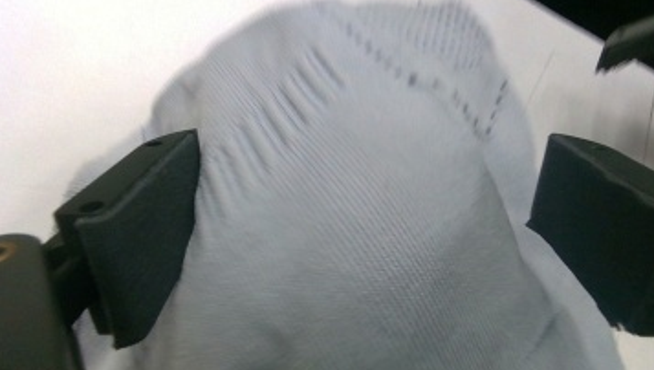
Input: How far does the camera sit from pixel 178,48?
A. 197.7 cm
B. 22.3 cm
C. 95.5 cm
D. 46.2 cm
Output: B
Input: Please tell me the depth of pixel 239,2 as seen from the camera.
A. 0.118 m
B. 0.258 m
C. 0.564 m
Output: B
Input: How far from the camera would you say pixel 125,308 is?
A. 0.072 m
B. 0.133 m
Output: A
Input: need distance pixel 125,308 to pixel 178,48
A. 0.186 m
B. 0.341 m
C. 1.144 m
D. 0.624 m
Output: A
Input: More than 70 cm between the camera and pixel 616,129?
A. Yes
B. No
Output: B
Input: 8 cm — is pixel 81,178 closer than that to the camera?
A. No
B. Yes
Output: A
